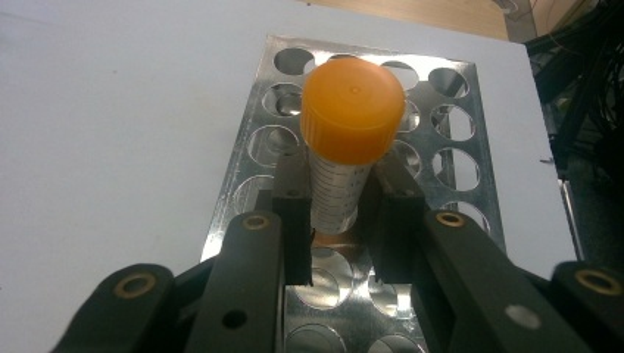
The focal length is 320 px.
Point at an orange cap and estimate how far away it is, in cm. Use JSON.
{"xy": [353, 97], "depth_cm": 6.1}
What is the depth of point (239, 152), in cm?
12.0
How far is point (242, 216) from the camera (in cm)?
7.7
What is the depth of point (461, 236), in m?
0.070
